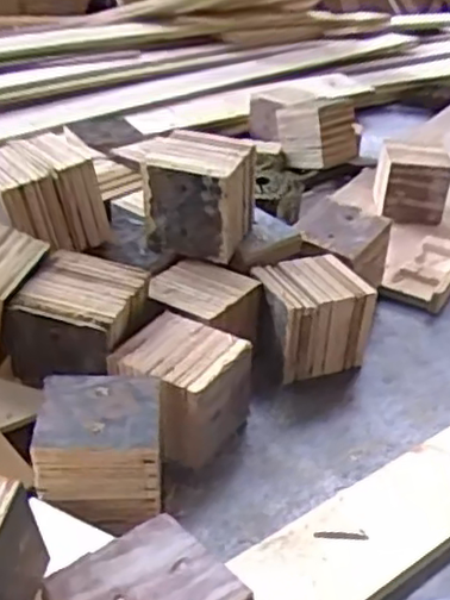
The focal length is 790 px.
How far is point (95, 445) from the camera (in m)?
0.522
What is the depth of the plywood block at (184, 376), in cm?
63.7
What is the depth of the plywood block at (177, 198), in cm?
72.2
